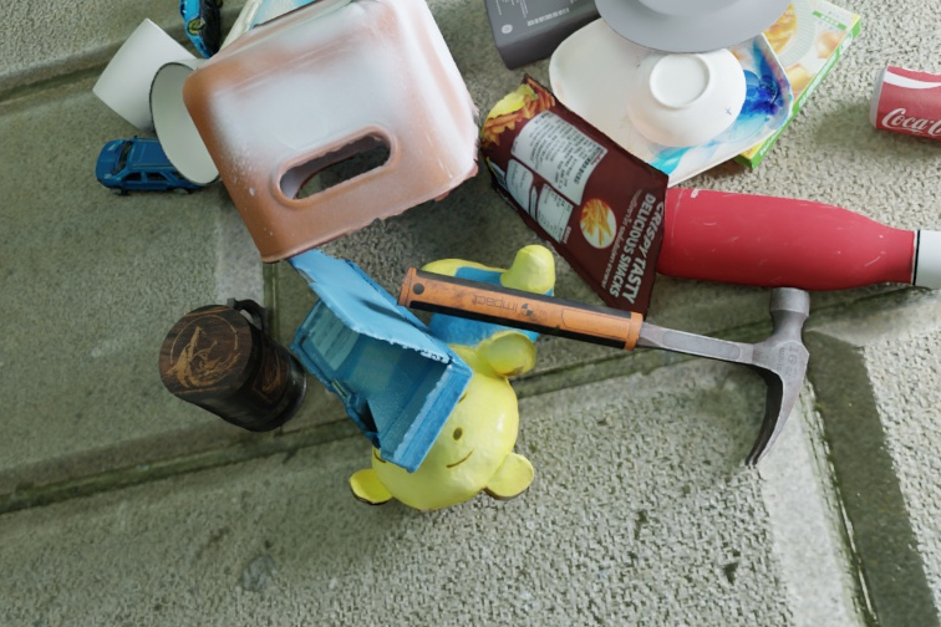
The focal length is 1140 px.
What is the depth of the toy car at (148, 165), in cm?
110.6
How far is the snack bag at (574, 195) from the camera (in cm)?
94.4
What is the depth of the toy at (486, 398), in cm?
91.0
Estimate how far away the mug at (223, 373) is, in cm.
95.5
